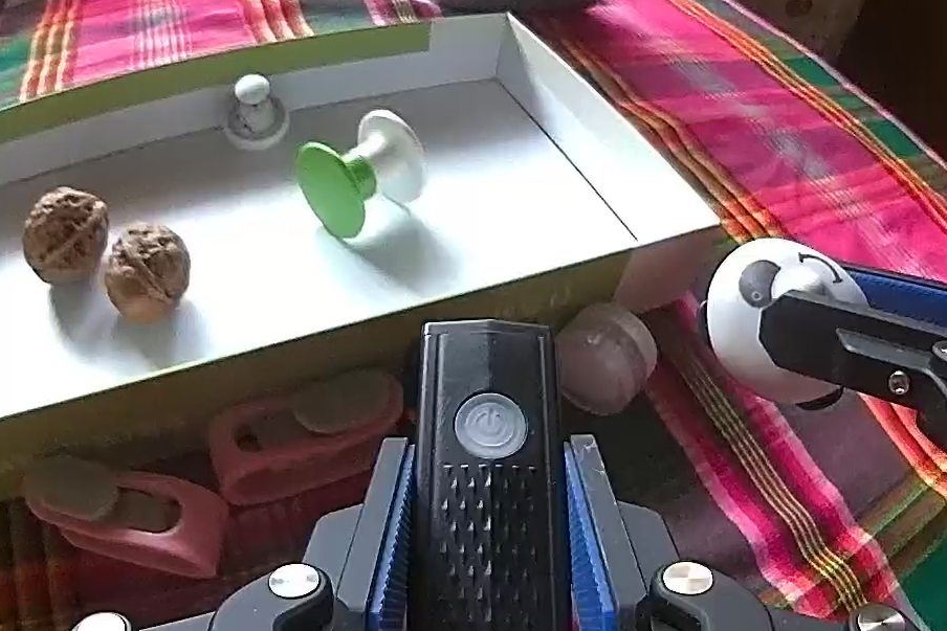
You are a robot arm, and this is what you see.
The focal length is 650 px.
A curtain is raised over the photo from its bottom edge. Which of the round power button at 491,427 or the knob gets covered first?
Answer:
The round power button.
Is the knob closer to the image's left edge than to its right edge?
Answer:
Yes.
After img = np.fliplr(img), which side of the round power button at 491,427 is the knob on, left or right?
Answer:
Right.
